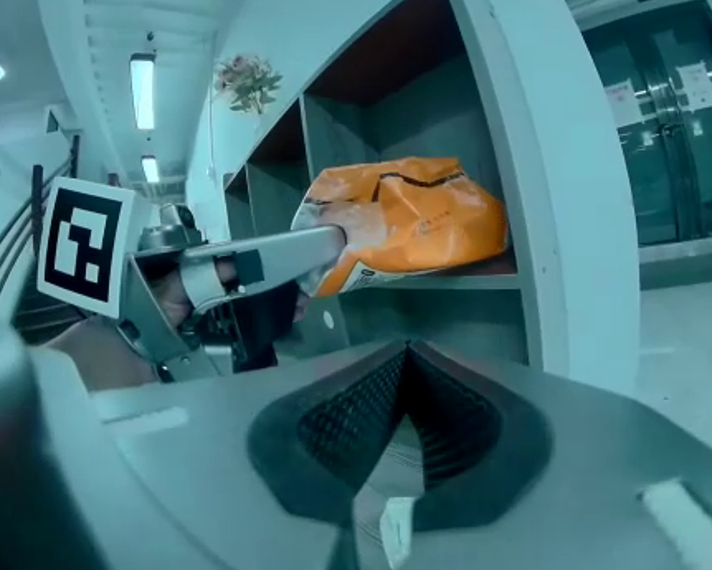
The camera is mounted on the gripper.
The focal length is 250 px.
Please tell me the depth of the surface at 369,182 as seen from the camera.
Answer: 16.0 centimetres from the camera.
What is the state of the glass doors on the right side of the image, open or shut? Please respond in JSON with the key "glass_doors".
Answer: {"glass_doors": "shut"}
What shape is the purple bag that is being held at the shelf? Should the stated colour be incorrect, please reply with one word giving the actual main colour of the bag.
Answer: Orange
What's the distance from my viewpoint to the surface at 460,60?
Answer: The surface at 460,60 sits about 21.5 centimetres away.
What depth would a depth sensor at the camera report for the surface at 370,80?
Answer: About 27.5 centimetres.
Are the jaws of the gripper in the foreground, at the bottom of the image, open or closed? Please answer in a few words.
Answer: Closed at the tips
